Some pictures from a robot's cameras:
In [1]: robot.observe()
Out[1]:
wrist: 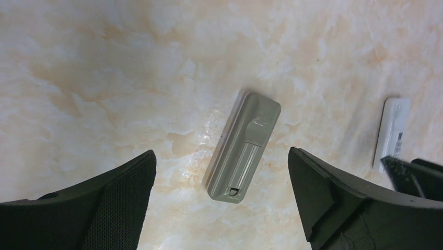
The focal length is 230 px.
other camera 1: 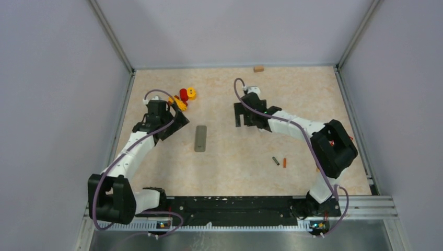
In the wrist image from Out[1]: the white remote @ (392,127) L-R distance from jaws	Right: 0.274m.
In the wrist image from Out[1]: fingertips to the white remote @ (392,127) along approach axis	0.152m.
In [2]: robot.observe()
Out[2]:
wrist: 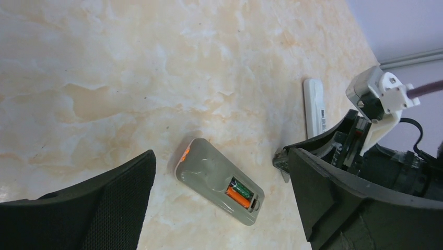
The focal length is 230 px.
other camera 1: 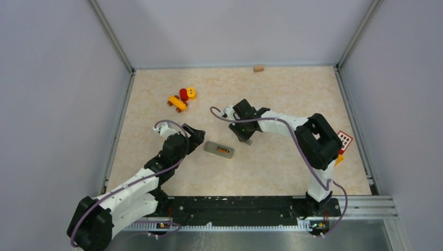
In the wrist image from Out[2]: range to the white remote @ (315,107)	0.396m.
